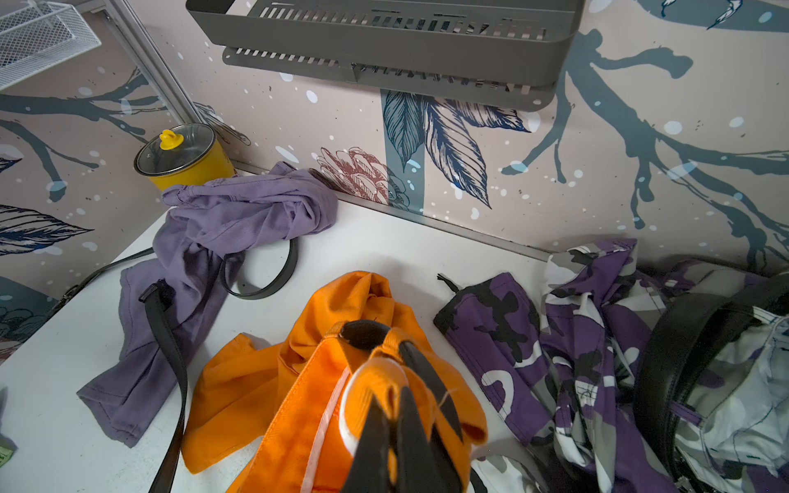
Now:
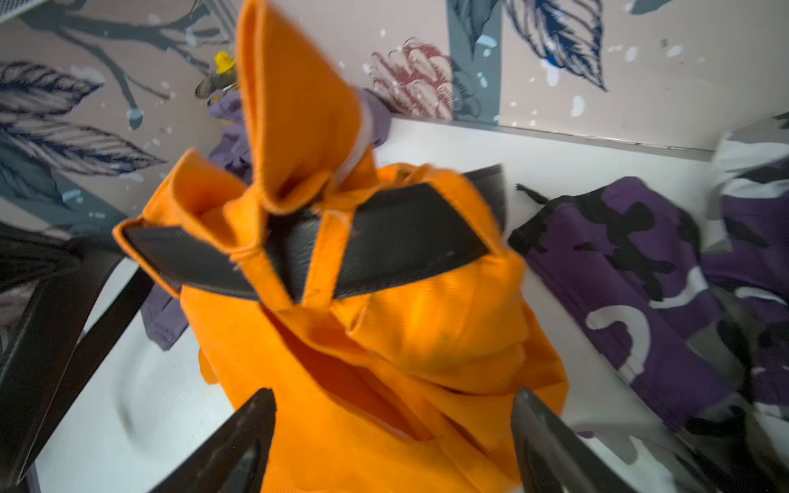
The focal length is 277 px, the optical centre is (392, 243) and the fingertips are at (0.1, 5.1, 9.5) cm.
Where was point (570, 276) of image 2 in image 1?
[471, 348]
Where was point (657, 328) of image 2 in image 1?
[517, 383]
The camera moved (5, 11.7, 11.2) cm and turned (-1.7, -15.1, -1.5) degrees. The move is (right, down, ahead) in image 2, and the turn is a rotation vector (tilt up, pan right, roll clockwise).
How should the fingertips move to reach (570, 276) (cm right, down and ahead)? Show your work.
Same point in image 1: (471, 348)
Lens distortion: small, but non-square pixels can throw off triangulation
Depth ≈ 28.7 cm
Right of the camera ≈ 18.5 cm
Down from the camera ≈ 3.2 cm
From the fingertips = (right, down, depth) - fingertips = (18.5, 3.2, 28.7) - (0.1, 5.1, 9.5) = (18.4, -1.9, 19.2) cm
Between the fingers? no
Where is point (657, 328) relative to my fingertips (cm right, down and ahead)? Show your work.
Same point in image 1: (517, 383)
Lens distortion: small, but non-square pixels can throw off triangulation
Depth ≈ 23.6 cm
Right of the camera ≈ 22.7 cm
Down from the camera ≈ 6.8 cm
From the fingertips = (right, down, depth) - fingertips = (22.7, 6.8, 23.6) - (0.1, 5.1, 9.5) = (22.6, 1.7, 14.1) cm
Between the fingers? no
